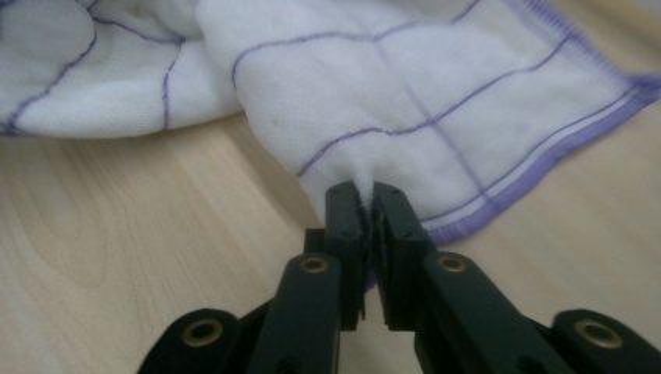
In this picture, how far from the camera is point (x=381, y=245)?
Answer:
~8.0 cm
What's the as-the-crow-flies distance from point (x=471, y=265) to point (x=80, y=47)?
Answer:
~15.5 cm
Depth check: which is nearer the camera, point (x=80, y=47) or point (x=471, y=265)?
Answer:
point (x=471, y=265)
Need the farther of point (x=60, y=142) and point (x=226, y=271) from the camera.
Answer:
point (x=60, y=142)
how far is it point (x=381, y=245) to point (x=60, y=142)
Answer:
~14.0 cm
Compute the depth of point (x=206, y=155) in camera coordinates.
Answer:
~13.0 cm
